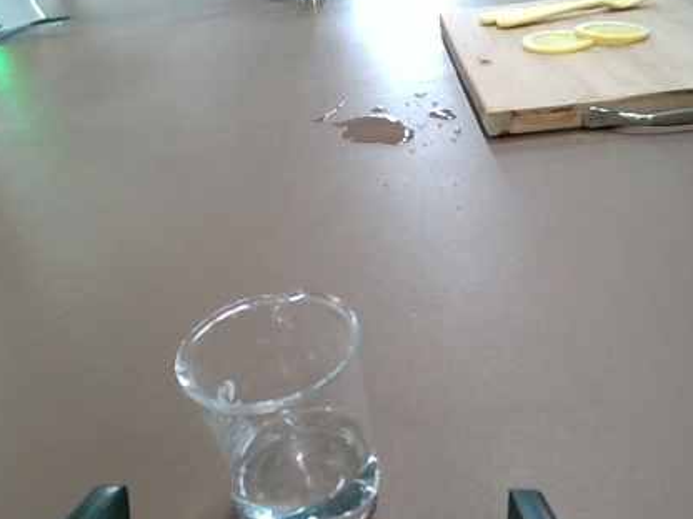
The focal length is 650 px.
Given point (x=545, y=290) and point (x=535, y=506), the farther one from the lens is point (x=545, y=290).
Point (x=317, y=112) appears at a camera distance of 51.4 centimeters.
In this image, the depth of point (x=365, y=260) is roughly 31.0 centimeters.
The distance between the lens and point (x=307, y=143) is 45.5 centimeters.
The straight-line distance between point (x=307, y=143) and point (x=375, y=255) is 16.7 centimeters.
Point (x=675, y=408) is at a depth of 20.4 centimeters.
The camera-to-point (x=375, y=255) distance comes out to 31.4 centimeters.
